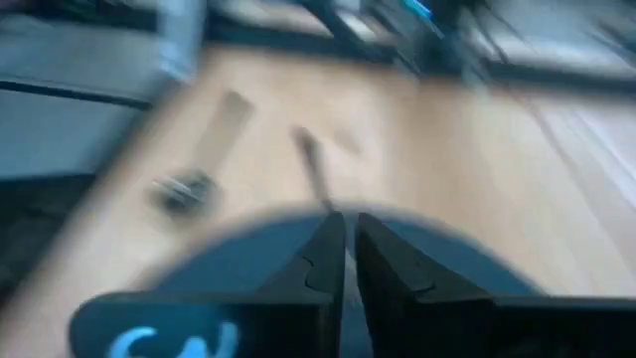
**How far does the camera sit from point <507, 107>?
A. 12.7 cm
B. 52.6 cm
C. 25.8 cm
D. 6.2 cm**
B

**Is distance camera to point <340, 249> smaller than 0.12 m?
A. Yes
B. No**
A

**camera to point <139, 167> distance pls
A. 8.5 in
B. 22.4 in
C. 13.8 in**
C

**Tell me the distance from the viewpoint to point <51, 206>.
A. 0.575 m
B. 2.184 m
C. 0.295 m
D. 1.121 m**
C

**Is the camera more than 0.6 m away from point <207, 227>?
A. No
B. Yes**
A

